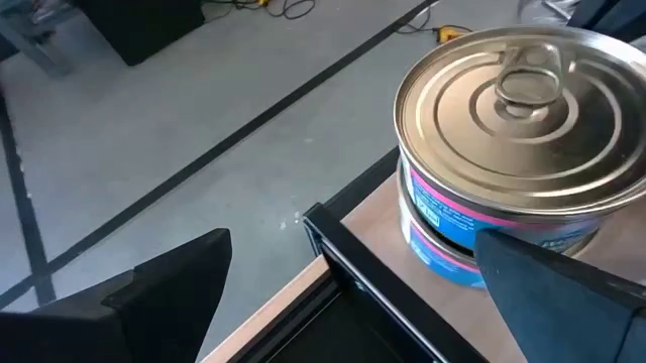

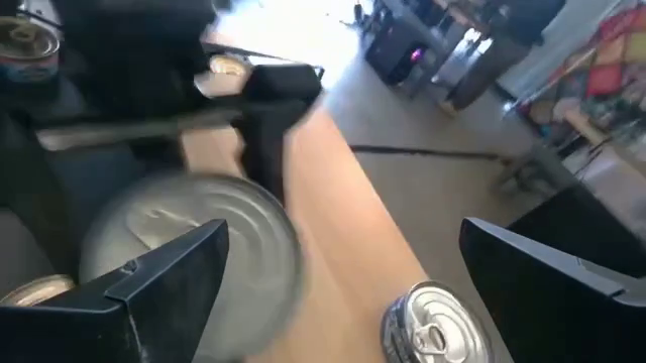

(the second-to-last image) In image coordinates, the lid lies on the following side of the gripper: right.
